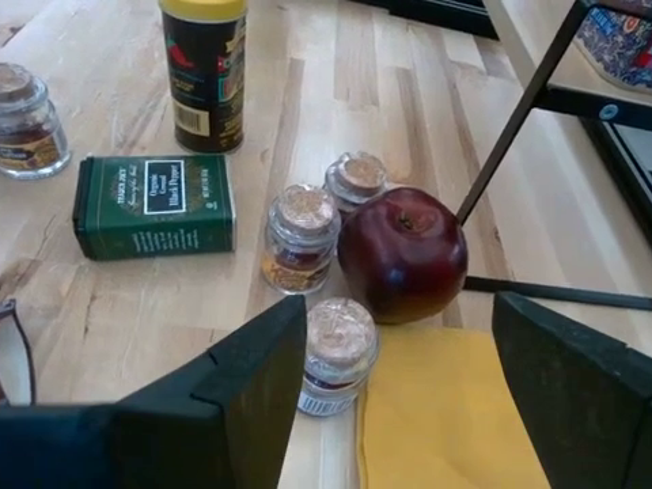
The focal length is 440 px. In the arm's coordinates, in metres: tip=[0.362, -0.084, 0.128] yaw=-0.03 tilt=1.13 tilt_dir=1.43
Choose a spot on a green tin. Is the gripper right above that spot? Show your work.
Green tin: pixel (154, 204)
Where the gripper would land: (315, 472)
Gap right in the picture ~ -0.105 m
Gap up in the picture ~ 0.117 m
Picture right, in the arm's axes = (cos(yaw), sin(yaw)) = (cos(-0.03), sin(-0.03)) = (1.000, -0.030)
Picture up, in the arm's axes = (-sin(yaw), cos(yaw)) = (0.030, 1.000)
Move = gap right * picture right + gap up * picture up = -0.105 * (1.000, -0.030) + 0.117 * (0.030, 1.000) = (-0.101, 0.120) m
New position = tip + move = (0.362, -0.084) + (-0.101, 0.120) = (0.261, 0.036) m
Distance to move = sqrt((-0.101)**2 + 0.120**2) = 0.157 m
Lined up (within 0.02 m)? 0.157 >= 0.02, so no
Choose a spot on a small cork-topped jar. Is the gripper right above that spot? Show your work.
Small cork-topped jar: pixel (337, 349)
Where the gripper would land: (315, 472)
Gap right in the picture ~ -0.003 m
Gap up in the picture ~ 0.033 m
Picture right, in the arm's axes = (cos(yaw), sin(yaw)) = (cos(-0.03), sin(-0.03)) = (1.000, -0.030)
Picture up, in the arm's axes = (-sin(yaw), cos(yaw)) = (0.030, 1.000)
Move = gap right * picture right + gap up * picture up = -0.003 * (1.000, -0.030) + 0.033 * (0.030, 1.000) = (-0.002, 0.033) m
New position = tip + move = (0.362, -0.084) + (-0.002, 0.033) = (0.360, -0.051) m
Distance to move = sqrt((-0.002)**2 + 0.033**2) = 0.033 m
Lined up (within 0.02 m)? 0.033 >= 0.02, so no
